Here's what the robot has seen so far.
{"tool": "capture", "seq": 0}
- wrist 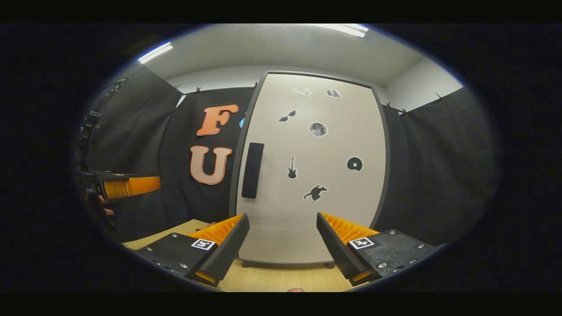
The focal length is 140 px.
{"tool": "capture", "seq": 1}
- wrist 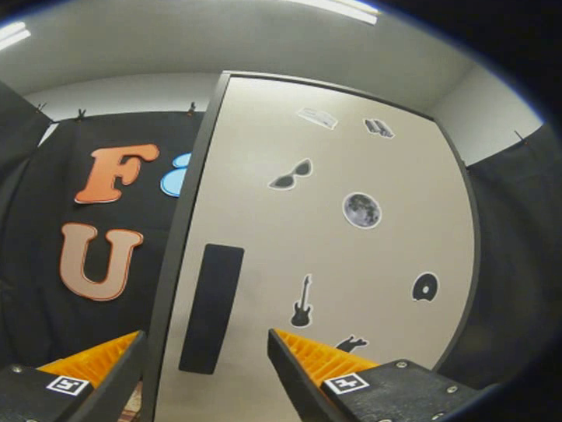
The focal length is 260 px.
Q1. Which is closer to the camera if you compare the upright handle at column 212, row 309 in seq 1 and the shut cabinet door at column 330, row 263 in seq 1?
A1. The upright handle

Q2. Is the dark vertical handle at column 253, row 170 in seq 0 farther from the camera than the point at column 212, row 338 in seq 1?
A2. Yep

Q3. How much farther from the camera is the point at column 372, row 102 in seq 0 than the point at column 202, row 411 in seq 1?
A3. 14.9 centimeters

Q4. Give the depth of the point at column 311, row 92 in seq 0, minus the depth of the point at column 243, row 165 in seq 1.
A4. 7.1 centimeters

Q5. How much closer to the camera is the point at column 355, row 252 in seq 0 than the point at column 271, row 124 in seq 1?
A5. 22.9 centimeters

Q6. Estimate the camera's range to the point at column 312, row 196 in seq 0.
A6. 29.2 centimeters

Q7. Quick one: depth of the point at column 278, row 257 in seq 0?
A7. 28.3 centimeters

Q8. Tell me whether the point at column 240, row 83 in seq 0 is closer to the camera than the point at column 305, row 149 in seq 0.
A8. Nope

